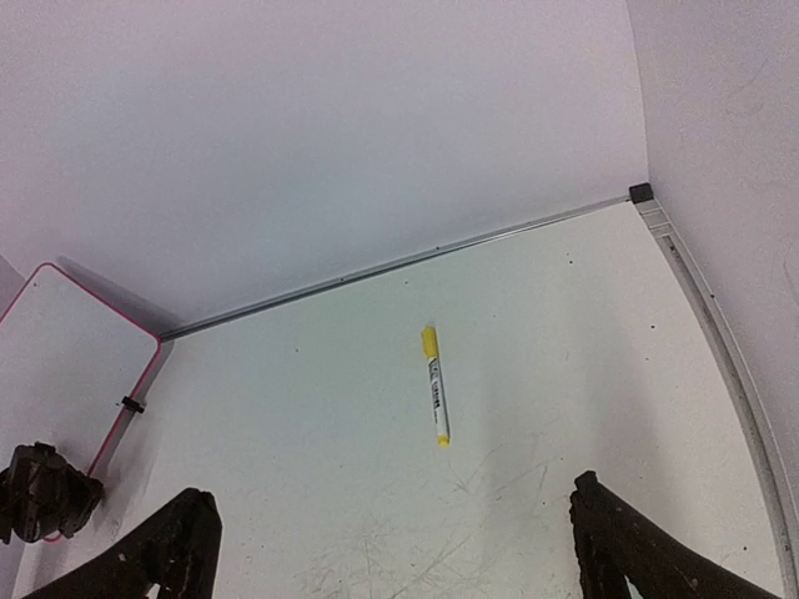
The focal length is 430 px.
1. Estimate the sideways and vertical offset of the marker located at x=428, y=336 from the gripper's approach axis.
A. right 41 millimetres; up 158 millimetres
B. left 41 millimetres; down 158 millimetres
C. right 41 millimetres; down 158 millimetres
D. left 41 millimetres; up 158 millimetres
C
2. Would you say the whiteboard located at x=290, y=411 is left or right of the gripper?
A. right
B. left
B
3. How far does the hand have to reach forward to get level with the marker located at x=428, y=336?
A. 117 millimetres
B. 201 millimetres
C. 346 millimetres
C
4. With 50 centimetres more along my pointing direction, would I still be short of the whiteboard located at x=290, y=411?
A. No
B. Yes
A
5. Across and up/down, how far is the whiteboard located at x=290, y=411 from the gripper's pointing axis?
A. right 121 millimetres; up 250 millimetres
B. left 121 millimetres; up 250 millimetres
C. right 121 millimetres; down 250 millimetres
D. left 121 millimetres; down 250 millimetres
D
